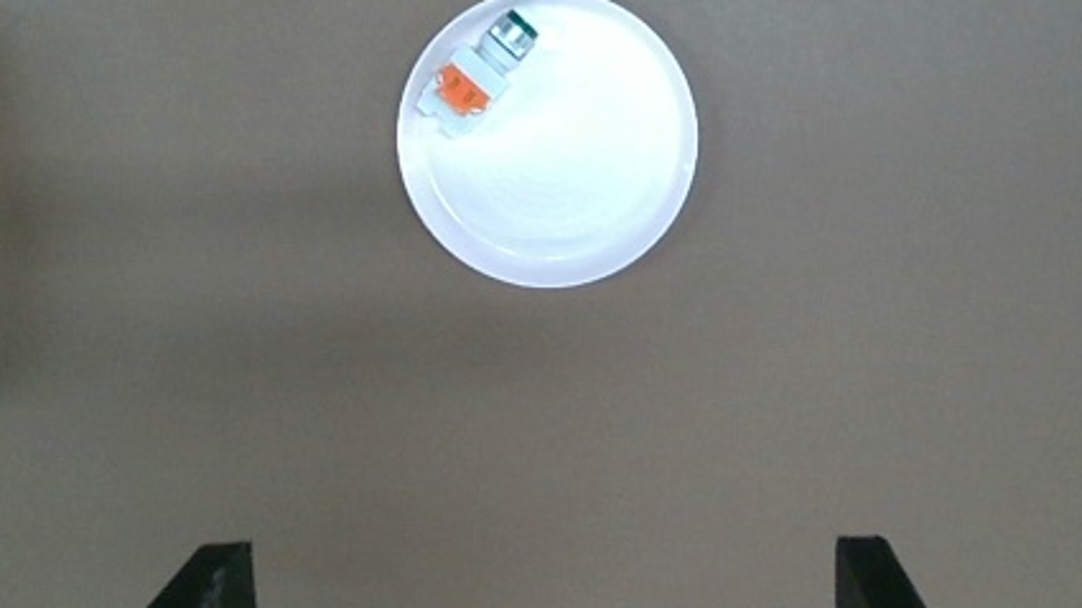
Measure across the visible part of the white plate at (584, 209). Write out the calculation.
Physical size ≈ 18.6 cm
Edges: (395, 138), (698, 138)
Size in pixels = 698 - 395 = 303 px
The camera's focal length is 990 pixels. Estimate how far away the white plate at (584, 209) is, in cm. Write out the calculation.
Distance from the camera = focal length × physical size / size in pixels = 990 × 18.6 / 303 = 60.8 cm
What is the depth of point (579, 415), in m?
0.643
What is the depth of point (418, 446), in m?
0.642
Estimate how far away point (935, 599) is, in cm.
66.5
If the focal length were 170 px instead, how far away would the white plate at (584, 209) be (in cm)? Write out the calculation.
Distance from the camera = focal length × physical size / size in pixels = 170 × 18.6 / 303 = 10.4 cm
